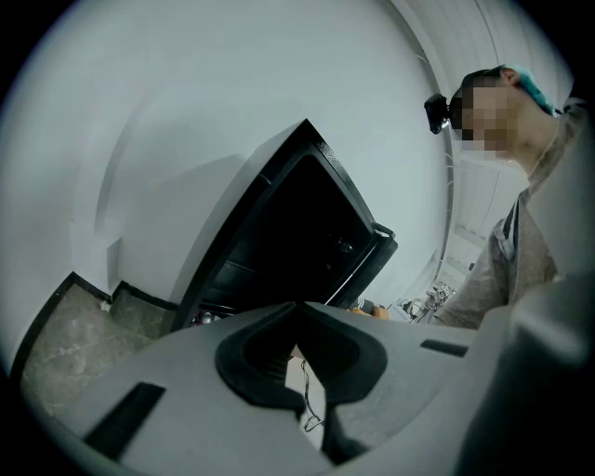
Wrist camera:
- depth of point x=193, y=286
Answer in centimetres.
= 20.3
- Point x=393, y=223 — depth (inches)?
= 41.1
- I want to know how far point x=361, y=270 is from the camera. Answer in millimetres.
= 378
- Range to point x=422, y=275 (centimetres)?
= 247.1
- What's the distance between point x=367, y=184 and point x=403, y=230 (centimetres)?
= 78.7
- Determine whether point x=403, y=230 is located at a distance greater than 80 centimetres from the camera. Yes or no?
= yes
